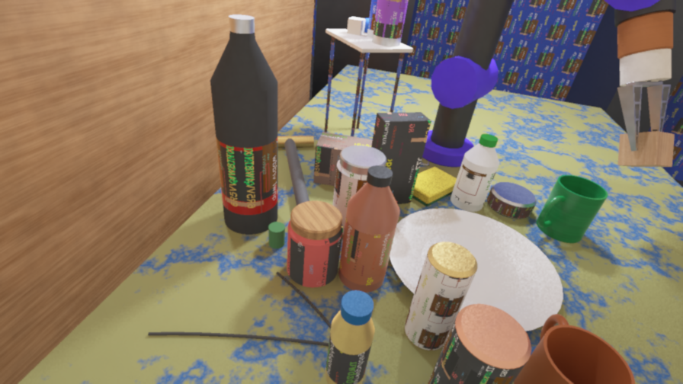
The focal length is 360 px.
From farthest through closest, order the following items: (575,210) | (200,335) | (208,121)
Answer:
(208,121), (575,210), (200,335)

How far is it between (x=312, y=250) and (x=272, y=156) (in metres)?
0.158

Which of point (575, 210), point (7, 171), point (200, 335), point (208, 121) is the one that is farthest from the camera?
point (208, 121)

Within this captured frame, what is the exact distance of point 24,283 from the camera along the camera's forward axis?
51.6 centimetres

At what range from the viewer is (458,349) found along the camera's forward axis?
1.056 feet

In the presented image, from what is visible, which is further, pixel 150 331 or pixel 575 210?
pixel 575 210

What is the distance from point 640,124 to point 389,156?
2.077 m

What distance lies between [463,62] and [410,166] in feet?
0.841

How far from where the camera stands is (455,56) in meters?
0.752

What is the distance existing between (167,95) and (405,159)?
486 mm

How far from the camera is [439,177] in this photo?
0.742 m

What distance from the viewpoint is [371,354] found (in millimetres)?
426

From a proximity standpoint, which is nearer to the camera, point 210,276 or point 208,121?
point 210,276

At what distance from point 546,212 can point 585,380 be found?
28.7 centimetres

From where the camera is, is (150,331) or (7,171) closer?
(150,331)

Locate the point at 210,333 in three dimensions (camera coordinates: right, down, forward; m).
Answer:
(-0.154, 0.166, 0.424)

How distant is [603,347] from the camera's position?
0.372m

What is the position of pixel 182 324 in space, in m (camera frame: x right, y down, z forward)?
(-0.191, 0.159, 0.434)

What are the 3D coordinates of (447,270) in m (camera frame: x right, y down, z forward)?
(0.107, 0.079, 0.366)

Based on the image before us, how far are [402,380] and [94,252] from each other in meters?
0.555

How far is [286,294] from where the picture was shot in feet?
1.596

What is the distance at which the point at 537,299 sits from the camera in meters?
0.508

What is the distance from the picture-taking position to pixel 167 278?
0.489 m
